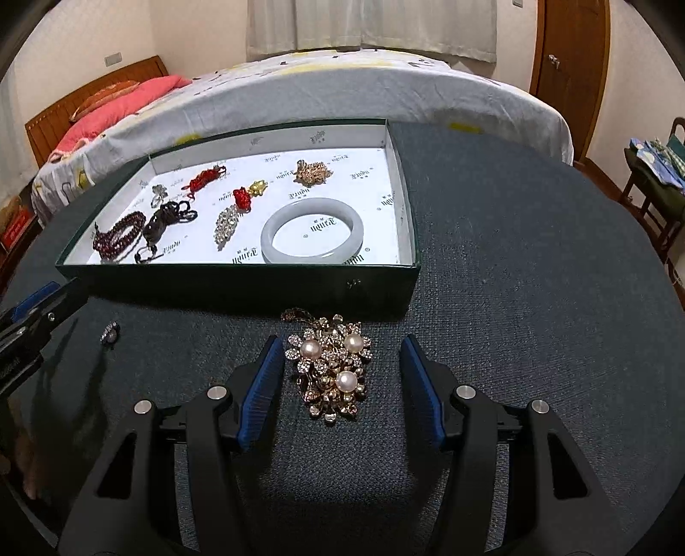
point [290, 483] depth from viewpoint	86 millimeters
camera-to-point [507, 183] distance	234 millimeters
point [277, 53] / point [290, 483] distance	2020 millimeters
